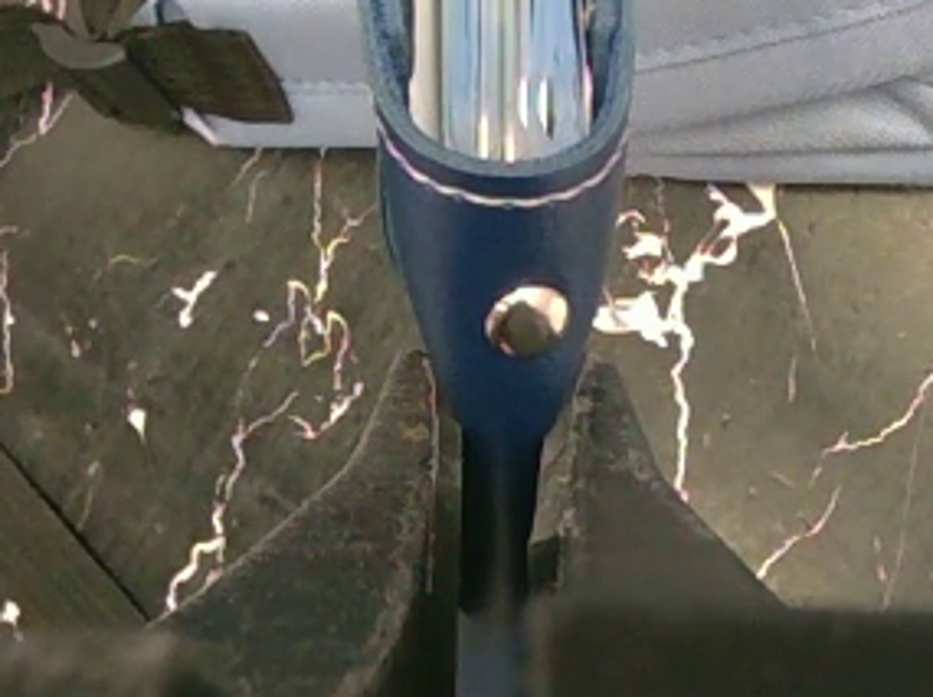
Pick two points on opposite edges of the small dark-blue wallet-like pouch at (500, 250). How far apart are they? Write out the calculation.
Actual size ≈ 1.6 cm
Opposite edges: (393, 254), (609, 247)
Apparent size = √((609 − 393)² + (254 − 247)²) = 216 px
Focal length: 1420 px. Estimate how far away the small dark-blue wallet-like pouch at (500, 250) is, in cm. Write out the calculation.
Depth = focal length × actual size ÷ apparent size = 1420 × 1.6 ÷ 216 = 10.5 cm
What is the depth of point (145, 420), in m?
0.361
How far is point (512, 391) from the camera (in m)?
0.113
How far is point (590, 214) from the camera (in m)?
0.104
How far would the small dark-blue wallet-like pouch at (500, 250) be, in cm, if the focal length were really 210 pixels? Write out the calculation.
Depth = focal length × actual size ÷ apparent size = 210 × 1.6 ÷ 216 = 1.6 cm
